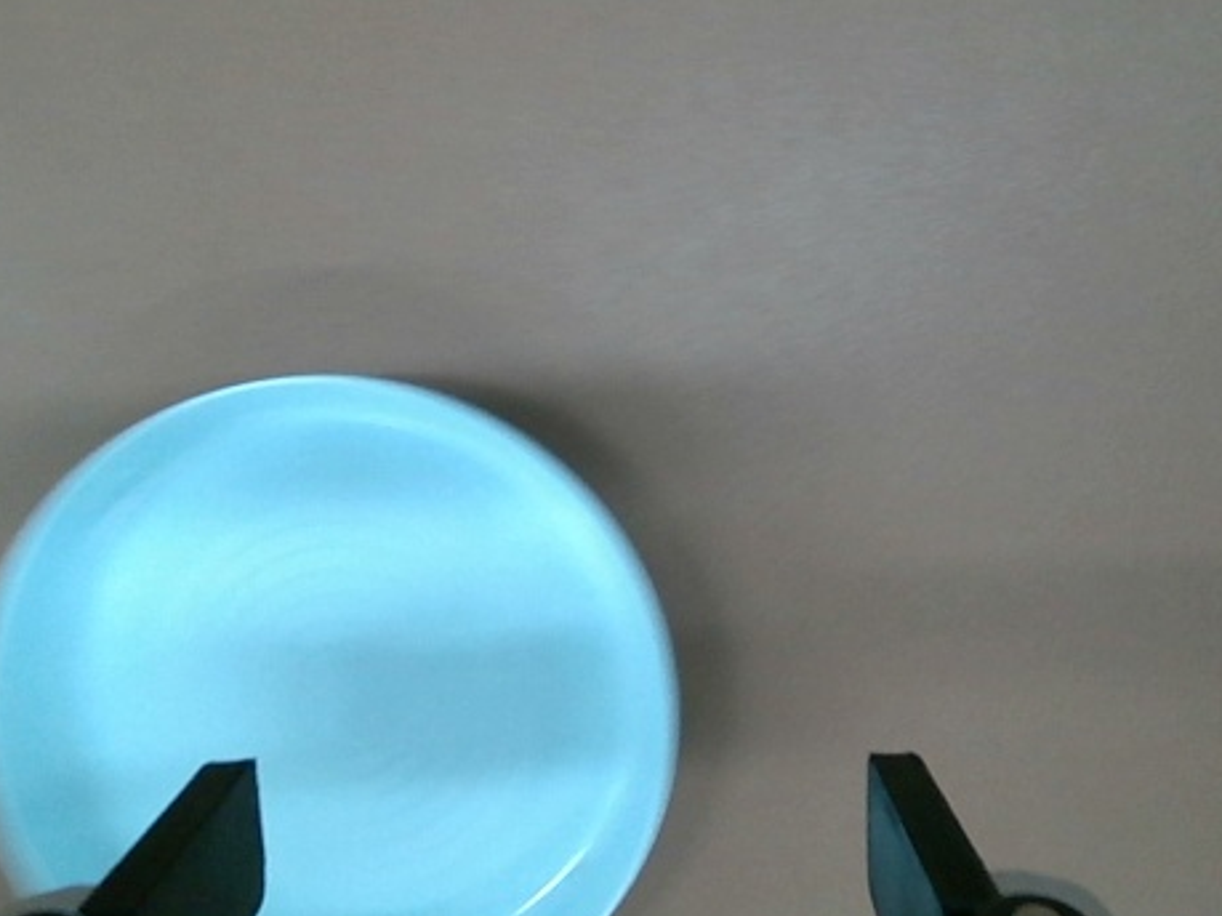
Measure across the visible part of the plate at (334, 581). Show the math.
Physical span: about 18.8 cm
Edge pixels: (45, 501), (614, 905)
Span in pixels = sqrt((614 - 45)^2 + (905 - 501)^2) = 698 px
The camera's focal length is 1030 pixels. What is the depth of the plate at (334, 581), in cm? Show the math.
Depth = focal length * physical span / span in pixels = 1030 * 18.8 / 698 = 27.7 cm
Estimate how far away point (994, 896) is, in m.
0.114
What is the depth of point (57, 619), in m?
0.283
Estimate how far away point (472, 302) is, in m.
0.285
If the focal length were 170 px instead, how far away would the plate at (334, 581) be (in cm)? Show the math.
Depth = focal length * physical span / span in pixels = 170 * 18.8 / 698 = 4.6 cm
